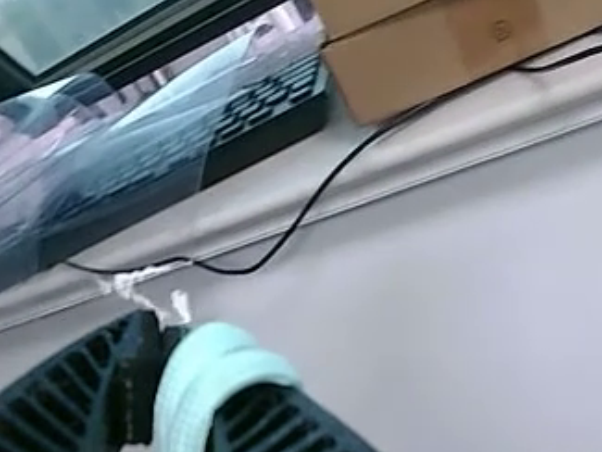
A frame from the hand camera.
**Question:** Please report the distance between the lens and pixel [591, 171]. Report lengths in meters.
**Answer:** 0.431 meters

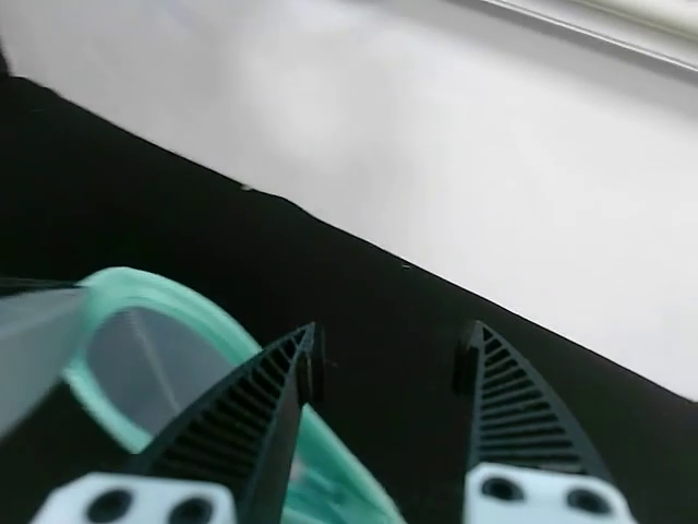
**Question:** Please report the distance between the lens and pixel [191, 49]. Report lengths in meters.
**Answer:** 0.415 meters

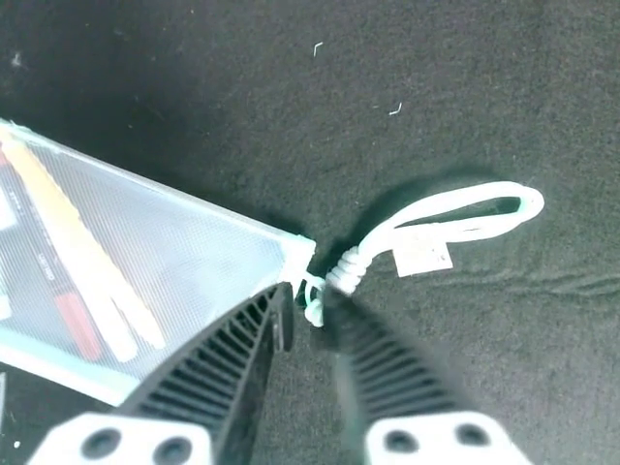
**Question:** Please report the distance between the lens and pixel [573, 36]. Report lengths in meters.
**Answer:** 0.257 meters

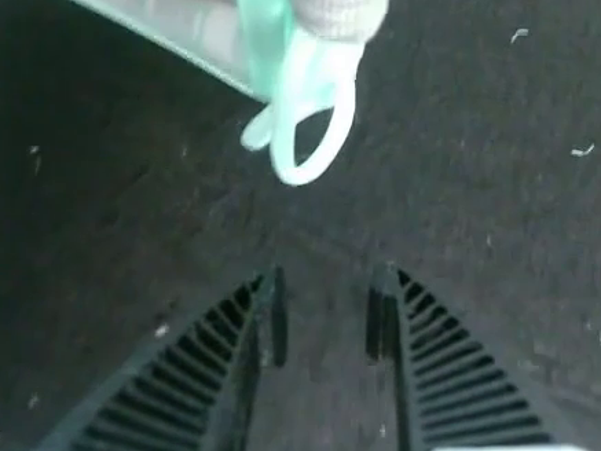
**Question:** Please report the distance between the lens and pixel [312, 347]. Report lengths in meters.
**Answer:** 0.251 meters

